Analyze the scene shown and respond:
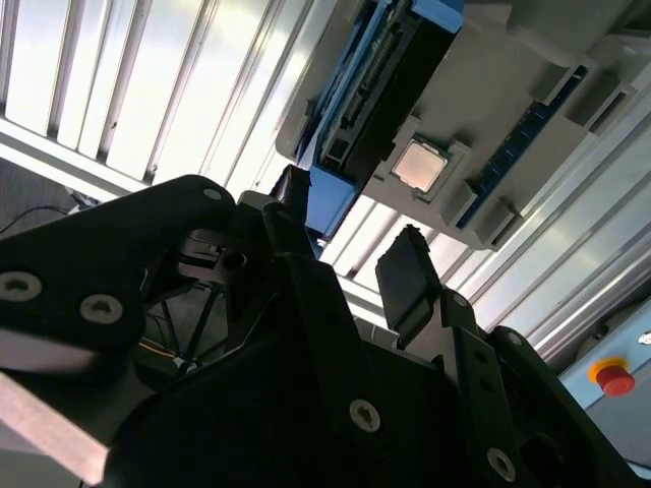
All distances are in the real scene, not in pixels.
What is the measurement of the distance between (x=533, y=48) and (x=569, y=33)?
0.012 m

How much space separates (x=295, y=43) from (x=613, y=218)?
305 mm

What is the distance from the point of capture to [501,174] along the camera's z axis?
0.295 meters

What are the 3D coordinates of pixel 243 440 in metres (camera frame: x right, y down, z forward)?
(-0.012, 0.030, 0.060)

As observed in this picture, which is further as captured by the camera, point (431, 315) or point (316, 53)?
point (316, 53)

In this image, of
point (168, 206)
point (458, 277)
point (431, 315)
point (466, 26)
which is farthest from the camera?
point (458, 277)

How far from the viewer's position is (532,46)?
0.153 metres

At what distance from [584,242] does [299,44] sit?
300 millimetres

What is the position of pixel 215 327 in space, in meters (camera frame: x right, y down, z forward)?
(-0.415, 0.329, 1.546)

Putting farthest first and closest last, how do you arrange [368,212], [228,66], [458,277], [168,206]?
[458,277] > [368,212] > [228,66] > [168,206]

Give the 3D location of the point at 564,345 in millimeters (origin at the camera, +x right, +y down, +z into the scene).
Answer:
(257, 110, 427)

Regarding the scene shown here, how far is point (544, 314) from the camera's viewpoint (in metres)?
0.407

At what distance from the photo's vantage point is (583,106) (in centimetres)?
28.1

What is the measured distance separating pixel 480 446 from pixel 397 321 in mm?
60

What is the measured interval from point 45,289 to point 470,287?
0.380 m

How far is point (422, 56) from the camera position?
0.143 meters

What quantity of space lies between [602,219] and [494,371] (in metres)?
0.335

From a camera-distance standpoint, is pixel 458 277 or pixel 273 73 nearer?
pixel 273 73

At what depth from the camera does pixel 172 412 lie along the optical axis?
59 mm

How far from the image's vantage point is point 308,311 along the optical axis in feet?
0.259

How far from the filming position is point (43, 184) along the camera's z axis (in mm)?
1265

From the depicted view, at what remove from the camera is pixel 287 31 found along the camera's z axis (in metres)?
0.280
